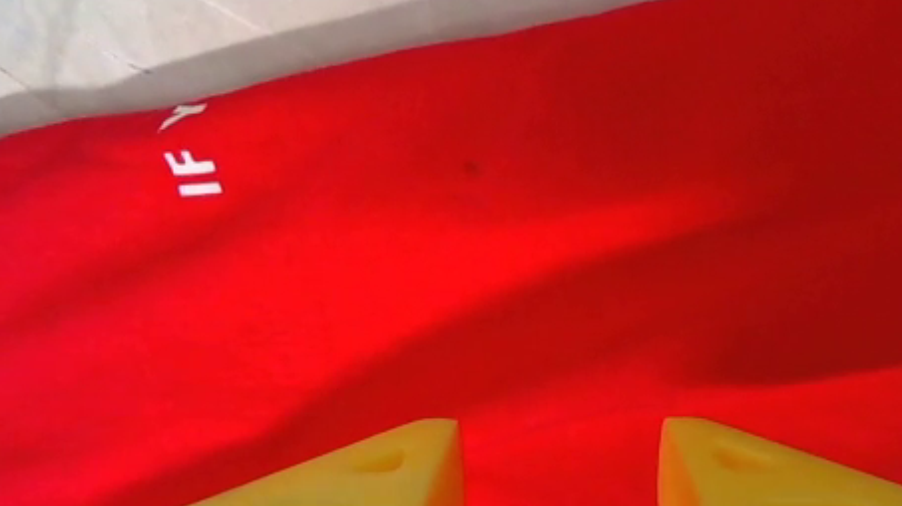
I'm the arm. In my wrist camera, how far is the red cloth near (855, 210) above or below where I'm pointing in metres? 0.02 meters up
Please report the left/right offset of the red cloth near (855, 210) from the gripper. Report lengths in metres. 0.04 meters right
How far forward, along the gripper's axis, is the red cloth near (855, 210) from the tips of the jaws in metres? about 0.03 meters
